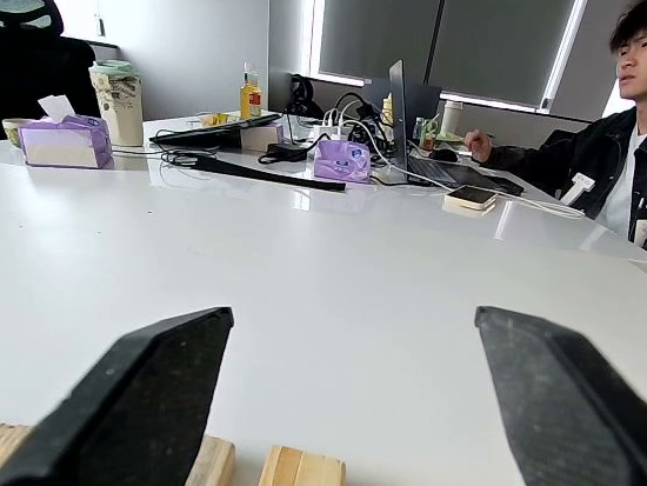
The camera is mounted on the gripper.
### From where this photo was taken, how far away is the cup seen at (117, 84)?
about 62.7 cm

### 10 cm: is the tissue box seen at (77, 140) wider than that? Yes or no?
no

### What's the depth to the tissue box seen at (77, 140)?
about 51.3 cm

